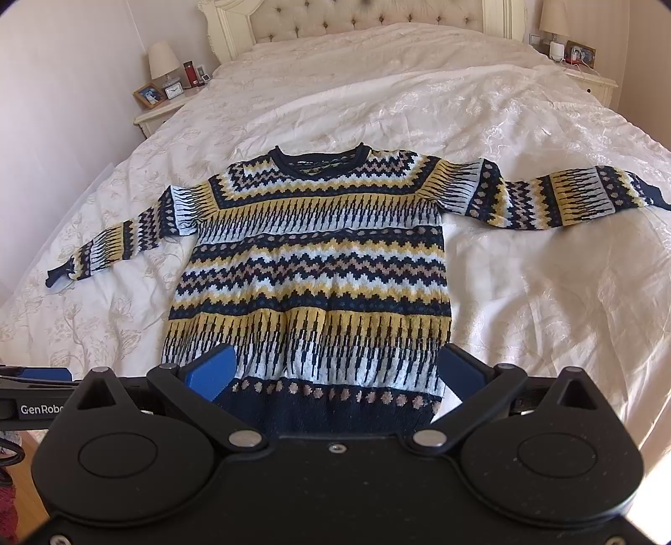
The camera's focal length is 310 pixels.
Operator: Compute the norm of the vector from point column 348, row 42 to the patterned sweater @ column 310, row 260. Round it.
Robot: Looks like 51 inches.
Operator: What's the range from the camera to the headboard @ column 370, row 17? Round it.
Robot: Depth: 51 inches.
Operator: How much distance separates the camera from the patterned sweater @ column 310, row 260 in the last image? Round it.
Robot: Looks like 16 inches.
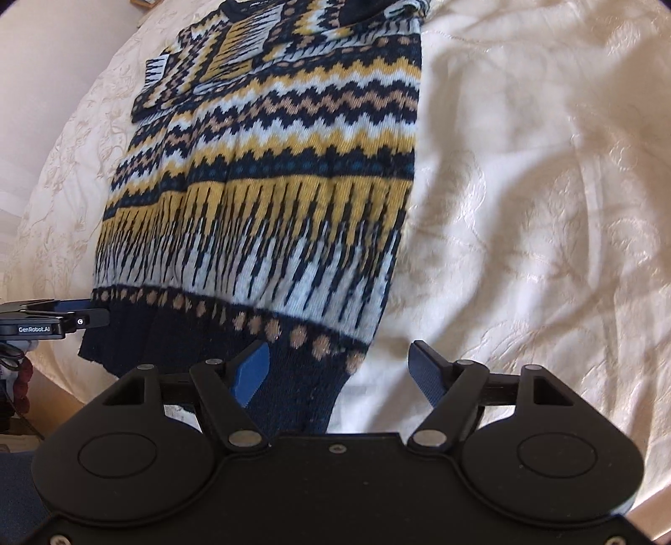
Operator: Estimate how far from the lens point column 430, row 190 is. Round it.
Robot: Looks like 7 inches.
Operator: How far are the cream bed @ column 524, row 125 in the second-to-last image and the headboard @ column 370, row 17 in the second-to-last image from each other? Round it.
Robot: ~52 inches
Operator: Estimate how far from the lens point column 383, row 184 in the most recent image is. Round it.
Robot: It's 7 inches away.
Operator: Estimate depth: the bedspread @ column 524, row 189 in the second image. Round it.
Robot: 6 inches or so.
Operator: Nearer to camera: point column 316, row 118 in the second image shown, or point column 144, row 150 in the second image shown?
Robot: Pretty sure it's point column 316, row 118 in the second image shown.
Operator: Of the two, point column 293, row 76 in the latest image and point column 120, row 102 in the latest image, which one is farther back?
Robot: That's point column 120, row 102 in the latest image.
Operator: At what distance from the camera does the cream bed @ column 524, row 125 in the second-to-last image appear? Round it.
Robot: I'd say 23 inches.
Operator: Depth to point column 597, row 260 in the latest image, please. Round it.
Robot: Depth: 5 inches.
